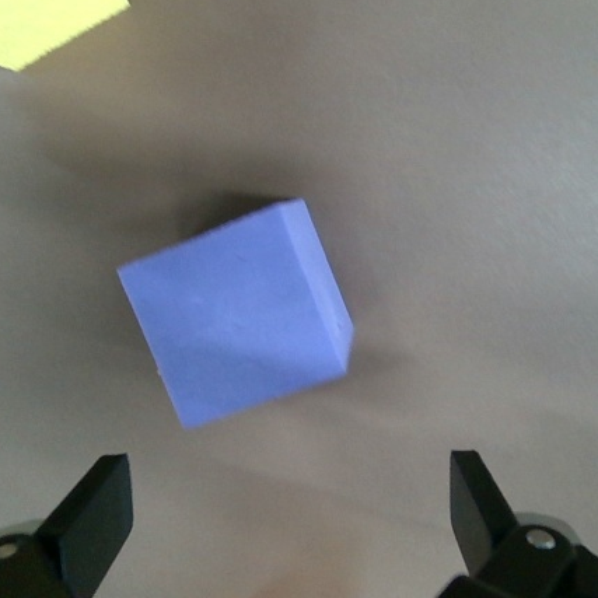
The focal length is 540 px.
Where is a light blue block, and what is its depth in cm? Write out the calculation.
Pixel: (241, 311)
Edge pixels: (209, 232), (275, 397)
Span in pixels = sqrt((275 - 209)**2 + (397 - 232)**2) = 178 px
True span ~ 5.6 cm
Depth = focal length * true span / span in pixels = 540 * 5.6 / 178 = 17.0 cm
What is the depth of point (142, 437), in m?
0.25
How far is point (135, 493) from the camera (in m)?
0.26
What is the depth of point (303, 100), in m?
0.22
